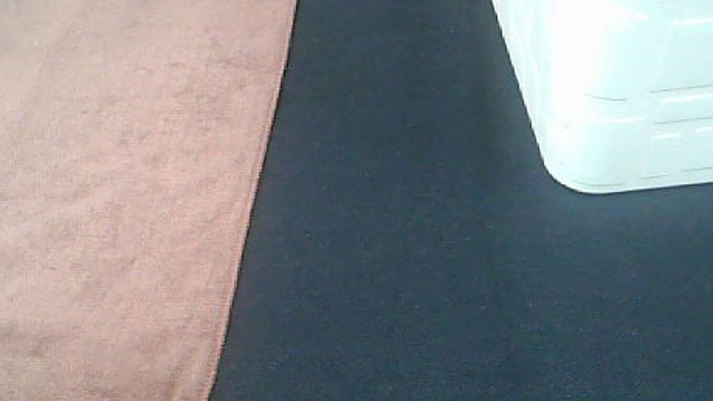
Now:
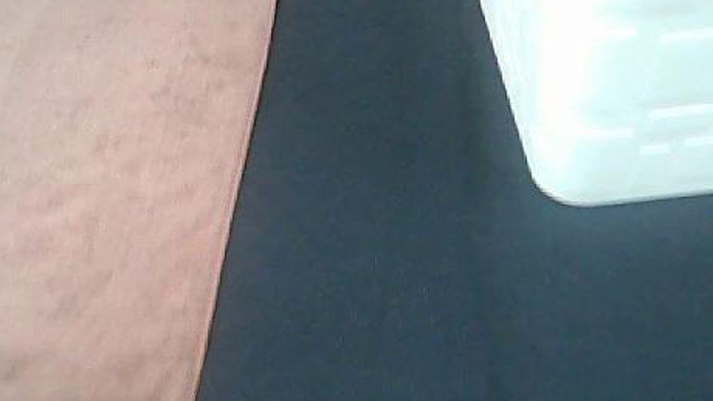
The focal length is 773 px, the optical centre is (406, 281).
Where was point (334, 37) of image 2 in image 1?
[351, 40]
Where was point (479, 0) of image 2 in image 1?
[492, 1]
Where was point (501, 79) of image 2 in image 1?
[514, 74]
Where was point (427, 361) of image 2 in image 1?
[442, 339]
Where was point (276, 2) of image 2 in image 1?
[296, 7]
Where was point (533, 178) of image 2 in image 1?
[546, 167]
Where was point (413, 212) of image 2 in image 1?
[428, 201]
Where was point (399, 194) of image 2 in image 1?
[414, 183]
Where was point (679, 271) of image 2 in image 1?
[691, 255]
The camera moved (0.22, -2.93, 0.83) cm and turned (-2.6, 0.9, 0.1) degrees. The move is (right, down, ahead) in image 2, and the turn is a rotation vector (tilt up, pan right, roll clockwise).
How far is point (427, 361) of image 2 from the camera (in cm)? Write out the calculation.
Match in image 1: (442, 339)
Lens distortion: small
Without the rotation = (442, 339) rotated by (2.6, -0.9, -0.1) degrees = (430, 304)
Shift in y = 304 − 361 = -57 px
Pixels from centre = 304 − 281 = 23 px
Depth = (focal length × move down − pixels from centre × move ahead) / shift = (773 × (-2.93) − 23 × 0.83) / (-57) = (-2264.89 − 19.09) / (-57) = -2283.98 / (-57) = 40.1 cm
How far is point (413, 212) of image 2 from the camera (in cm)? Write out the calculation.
Match in image 1: (428, 201)
Lens distortion: small
Without the rotation = (428, 201) rotated by (2.6, -0.9, -0.1) degrees = (416, 165)
Shift in y = 165 − 212 = -47 px
Pixels from centre = 165 − 281 = -116 px
Depth = (focal length × move down − pixels from centre × move ahead) / shift = (773 × (-2.93) − (-116) × 0.83) / (-47) = (-2264.89 − (-96.28)) / (-47) = -2168.61 / (-47) = 46.1 cm
